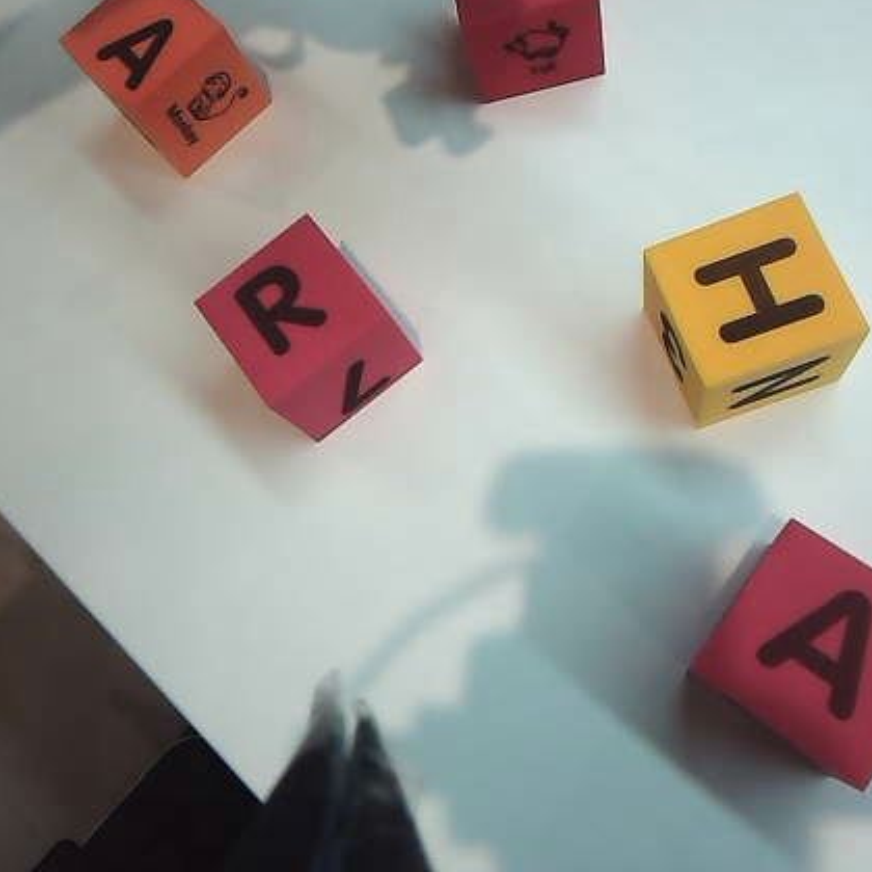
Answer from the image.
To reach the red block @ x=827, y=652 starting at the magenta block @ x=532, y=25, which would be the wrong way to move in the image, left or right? left
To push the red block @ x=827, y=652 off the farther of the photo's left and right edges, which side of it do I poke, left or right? right
